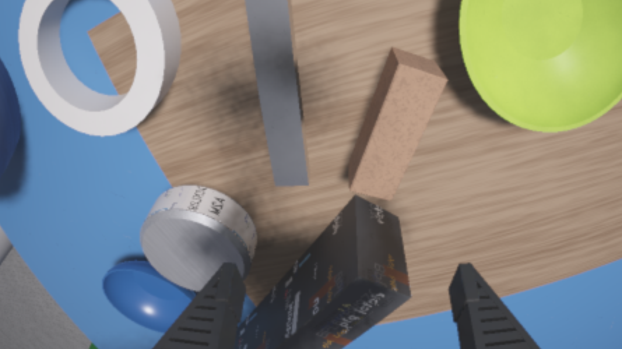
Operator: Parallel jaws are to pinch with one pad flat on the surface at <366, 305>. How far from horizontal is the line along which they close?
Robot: Around 90 deg.
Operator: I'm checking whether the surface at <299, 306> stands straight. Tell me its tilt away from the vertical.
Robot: Around 0 deg.
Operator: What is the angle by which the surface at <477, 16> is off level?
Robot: Around 41 deg.
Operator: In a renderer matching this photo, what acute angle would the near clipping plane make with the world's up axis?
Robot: Around 55 deg.
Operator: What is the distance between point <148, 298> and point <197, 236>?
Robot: Around 0.158 m.
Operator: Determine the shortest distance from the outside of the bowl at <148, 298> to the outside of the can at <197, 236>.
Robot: Around 0.009 m.
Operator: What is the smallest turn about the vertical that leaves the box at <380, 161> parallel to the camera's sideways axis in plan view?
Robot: Around 76 deg.
